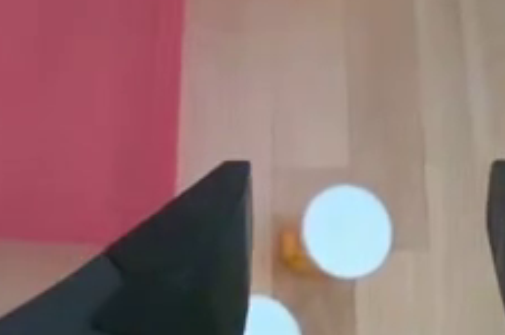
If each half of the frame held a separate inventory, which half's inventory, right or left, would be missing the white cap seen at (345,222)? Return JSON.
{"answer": "left"}
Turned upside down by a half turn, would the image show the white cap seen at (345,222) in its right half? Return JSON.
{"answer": "no"}
